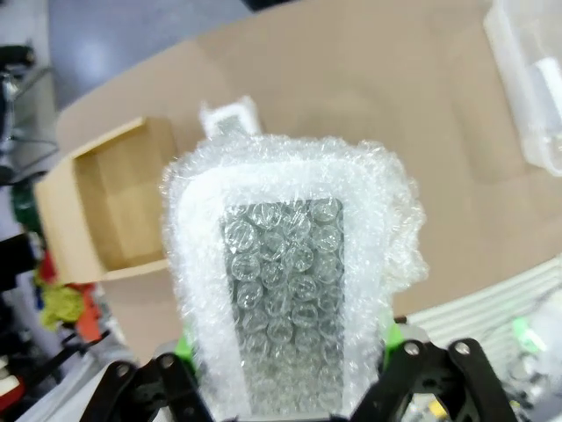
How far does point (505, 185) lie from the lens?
1.600 ft

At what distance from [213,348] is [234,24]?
558mm

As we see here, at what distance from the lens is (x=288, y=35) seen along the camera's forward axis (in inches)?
19.41

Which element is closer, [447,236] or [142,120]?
[142,120]

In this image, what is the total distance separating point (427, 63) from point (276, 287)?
53.2 centimetres

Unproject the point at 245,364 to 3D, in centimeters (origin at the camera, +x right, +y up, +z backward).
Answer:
(-1.5, -5.6, -11.1)

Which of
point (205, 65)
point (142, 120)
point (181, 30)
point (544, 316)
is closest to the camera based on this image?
point (142, 120)

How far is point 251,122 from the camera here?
471 mm

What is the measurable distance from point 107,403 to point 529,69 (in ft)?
2.28

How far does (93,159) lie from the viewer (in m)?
0.55

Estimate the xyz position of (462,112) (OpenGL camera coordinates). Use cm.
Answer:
(31.2, 18.0, -47.9)

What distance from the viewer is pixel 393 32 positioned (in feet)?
1.54

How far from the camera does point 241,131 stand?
1.551 feet

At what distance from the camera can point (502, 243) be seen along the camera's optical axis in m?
0.50

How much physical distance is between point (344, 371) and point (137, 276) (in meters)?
0.58

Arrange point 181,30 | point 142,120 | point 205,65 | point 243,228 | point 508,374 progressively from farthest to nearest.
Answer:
point 181,30 → point 508,374 → point 205,65 → point 142,120 → point 243,228

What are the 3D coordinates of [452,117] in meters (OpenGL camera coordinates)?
(0.292, 0.171, -0.483)

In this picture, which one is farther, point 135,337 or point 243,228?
point 135,337

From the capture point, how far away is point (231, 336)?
0.11 meters

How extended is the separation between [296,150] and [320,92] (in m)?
0.45

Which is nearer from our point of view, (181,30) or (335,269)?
(335,269)

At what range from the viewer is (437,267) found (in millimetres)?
527

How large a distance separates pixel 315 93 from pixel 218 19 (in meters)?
1.20
